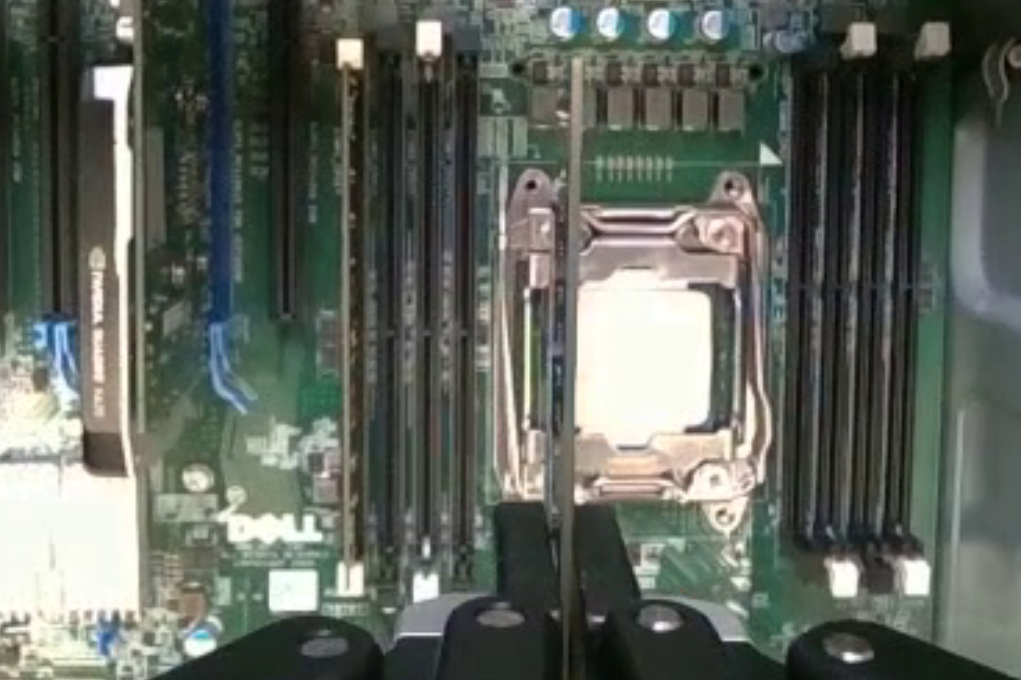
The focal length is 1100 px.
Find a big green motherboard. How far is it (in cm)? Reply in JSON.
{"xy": [206, 148], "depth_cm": 28.4}
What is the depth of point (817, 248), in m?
0.308
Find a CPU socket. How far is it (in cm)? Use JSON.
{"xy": [670, 398], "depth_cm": 30.3}
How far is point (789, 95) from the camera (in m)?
0.306
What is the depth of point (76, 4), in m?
0.293
